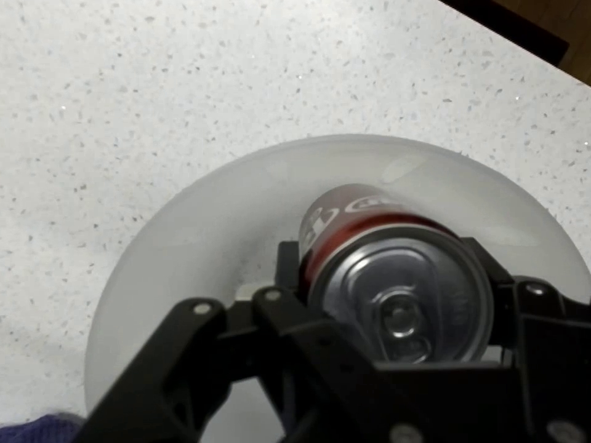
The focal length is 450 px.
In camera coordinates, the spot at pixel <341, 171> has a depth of 22.8 centimetres.
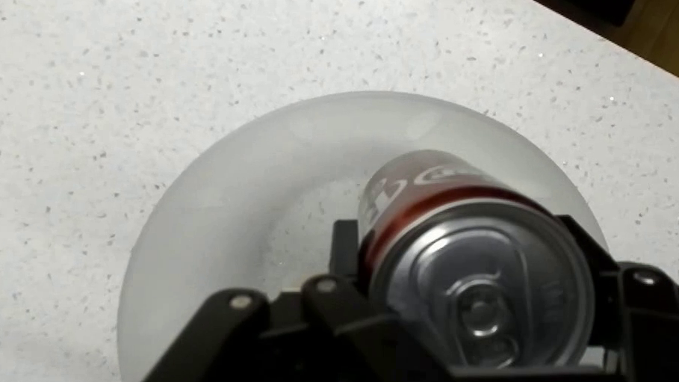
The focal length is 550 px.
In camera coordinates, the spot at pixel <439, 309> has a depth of 13.9 centimetres.
